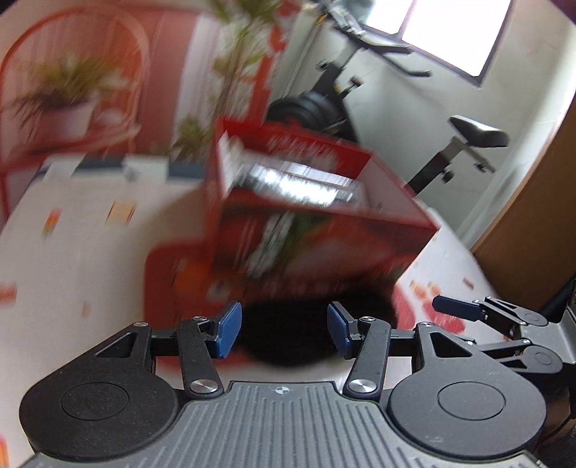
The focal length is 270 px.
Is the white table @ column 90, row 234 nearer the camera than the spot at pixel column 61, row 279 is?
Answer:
No.
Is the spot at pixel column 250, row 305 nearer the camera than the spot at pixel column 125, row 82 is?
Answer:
Yes.
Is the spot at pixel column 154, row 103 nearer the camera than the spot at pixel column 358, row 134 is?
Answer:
Yes.
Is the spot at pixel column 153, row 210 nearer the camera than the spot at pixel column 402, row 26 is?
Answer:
Yes.
